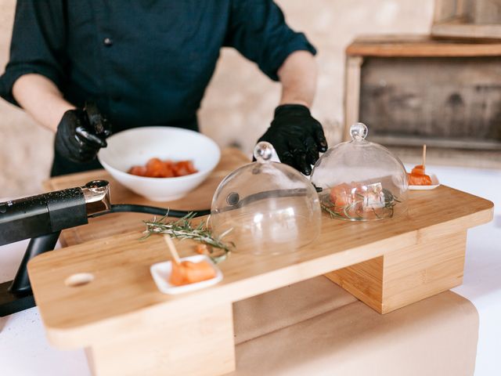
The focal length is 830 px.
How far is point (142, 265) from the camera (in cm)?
98.8
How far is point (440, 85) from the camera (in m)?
2.071
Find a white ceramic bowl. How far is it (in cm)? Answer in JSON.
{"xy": [160, 149], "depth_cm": 153.0}
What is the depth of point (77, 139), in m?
1.295
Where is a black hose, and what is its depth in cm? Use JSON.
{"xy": [150, 210], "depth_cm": 124.1}
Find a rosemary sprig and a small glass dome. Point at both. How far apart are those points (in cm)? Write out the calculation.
Rosemary sprig: at (189, 233), depth ~ 105.1 cm
Small glass dome: at (265, 207), depth ~ 100.3 cm
Difference across the image ~ 10.2 cm
Depth difference = 105.1 - 100.3 = 4.8 cm
Straight-line distance = sqrt(difference across the image**2 + depth difference**2) = sqrt(10.2**2 + 4.8**2) = 11.3 cm
